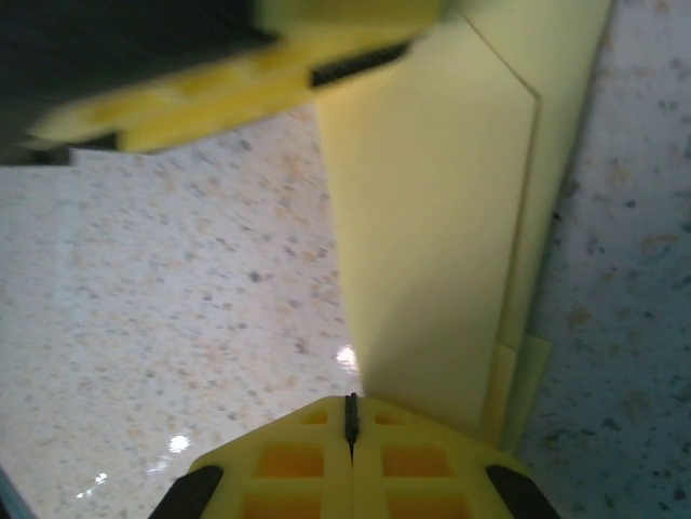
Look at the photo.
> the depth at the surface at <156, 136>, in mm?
83
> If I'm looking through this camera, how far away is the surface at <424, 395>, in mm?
93
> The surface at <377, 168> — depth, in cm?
9.4
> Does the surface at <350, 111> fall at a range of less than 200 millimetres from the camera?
Yep
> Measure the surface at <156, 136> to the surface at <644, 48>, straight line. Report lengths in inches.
3.4
